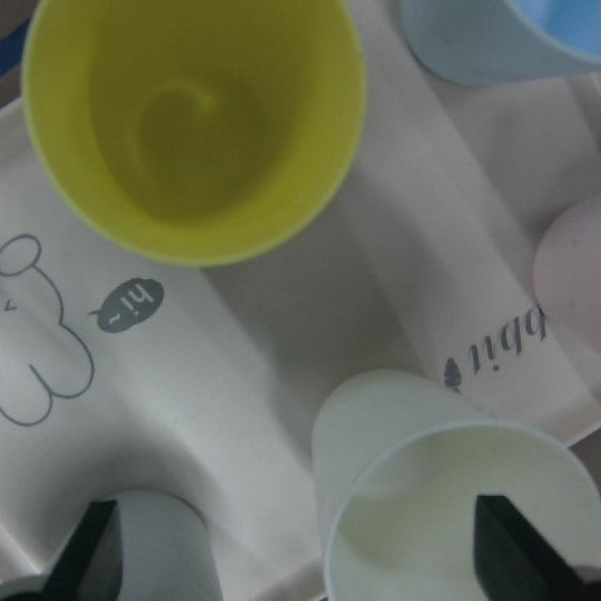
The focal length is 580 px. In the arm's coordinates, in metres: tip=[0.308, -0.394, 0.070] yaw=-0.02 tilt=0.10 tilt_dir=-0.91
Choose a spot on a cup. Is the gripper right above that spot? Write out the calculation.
Cup: at (416, 545)
Where the gripper would land: (269, 416)
Gap right in the picture ≈ 0.050 m
Gap up in the picture ≈ -0.040 m
Picture right, in the arm's axes = (cos(yaw), sin(yaw)) = (cos(-0.02), sin(-0.02)) = (1.000, -0.020)
Picture up, in the arm's axes = (-sin(yaw), cos(yaw)) = (0.020, 1.000)
Move = gap right × picture right + gap up × picture up = 0.050 × (1.000, -0.020) + (-0.040) × (0.020, 1.000) = (0.049, -0.041) m
New position = tip + move = (0.308, -0.394) + (0.049, -0.041) = (0.357, -0.435) m
Distance to move = √(0.049² + (-0.041)²) = 0.064 m
Lined up (within 0.02 m)? 0.064 ≥ 0.02, so no
